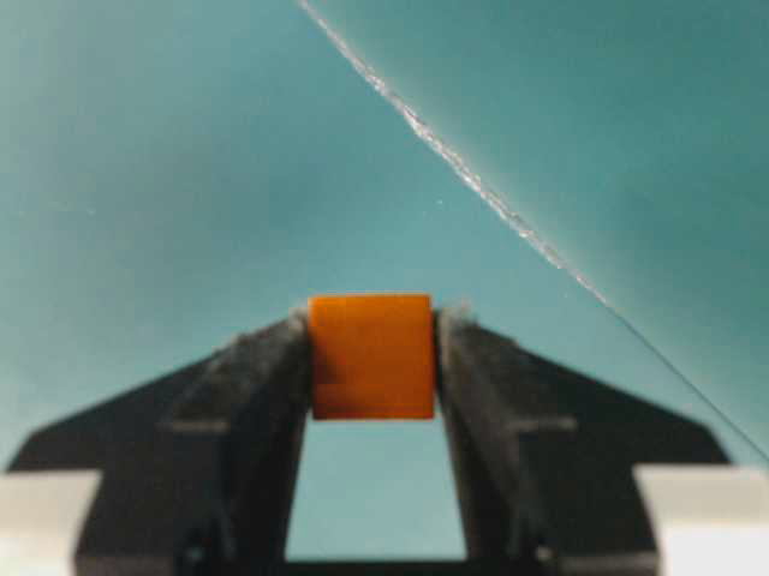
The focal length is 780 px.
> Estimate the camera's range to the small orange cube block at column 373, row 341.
Close to 13.9 centimeters.
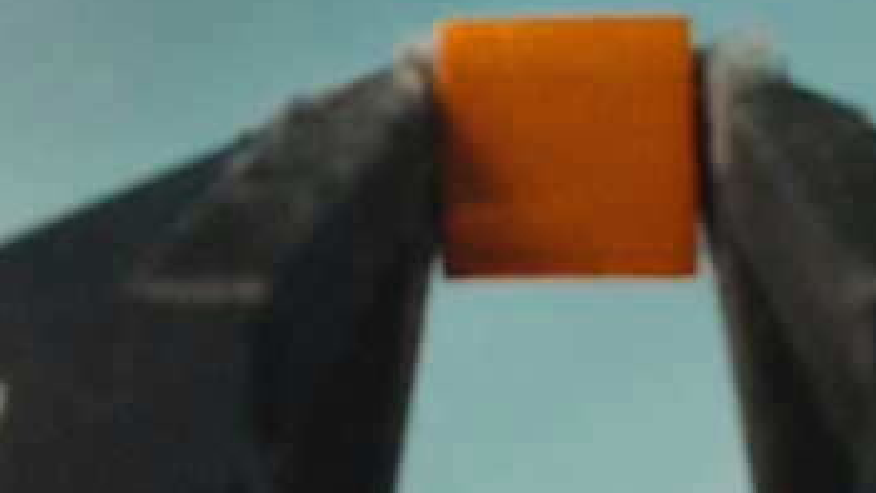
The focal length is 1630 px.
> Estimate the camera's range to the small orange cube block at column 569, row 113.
Close to 13.9 centimeters.
